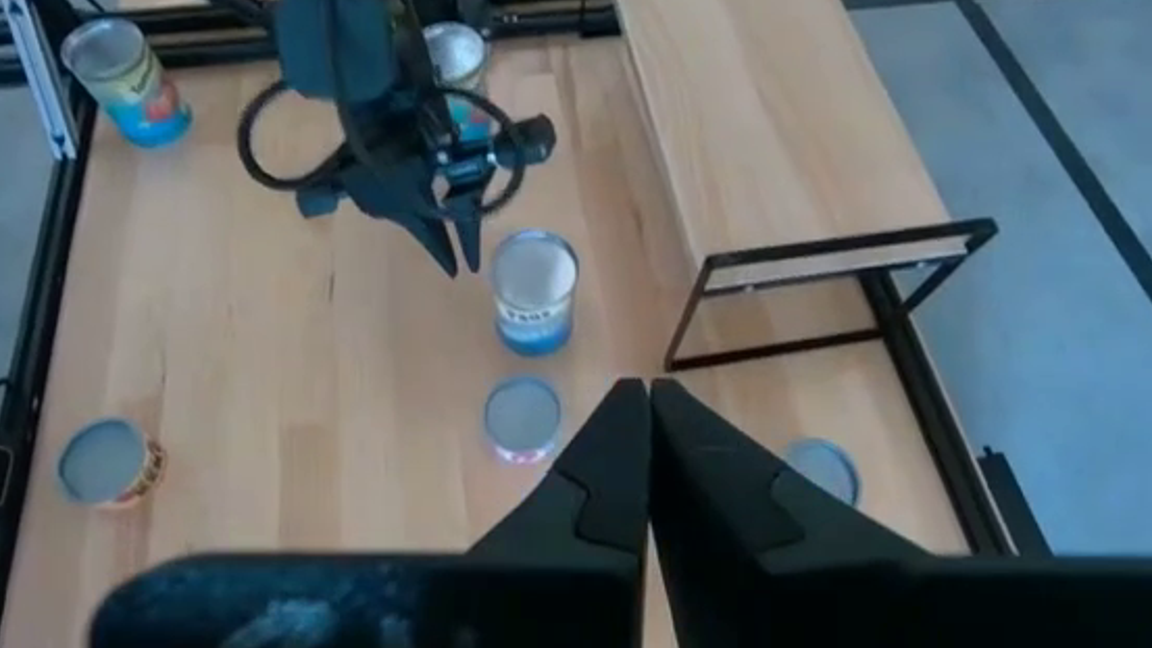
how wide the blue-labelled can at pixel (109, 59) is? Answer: 66mm
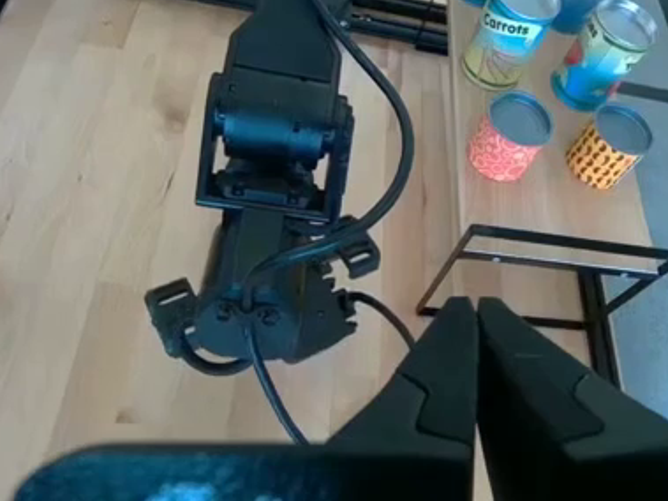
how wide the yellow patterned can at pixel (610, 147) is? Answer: 56mm
